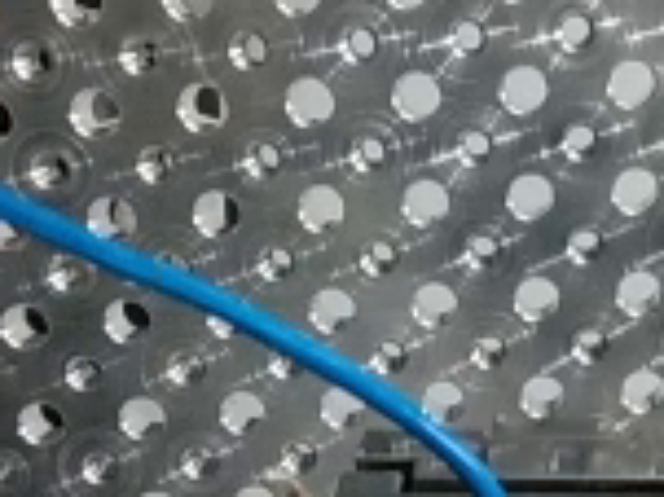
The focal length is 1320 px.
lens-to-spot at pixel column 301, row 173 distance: 10.0 inches
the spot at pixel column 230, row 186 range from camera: 10.1 inches
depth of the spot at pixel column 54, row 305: 10.5 inches
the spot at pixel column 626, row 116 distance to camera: 9.6 inches
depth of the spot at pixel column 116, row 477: 10.8 inches
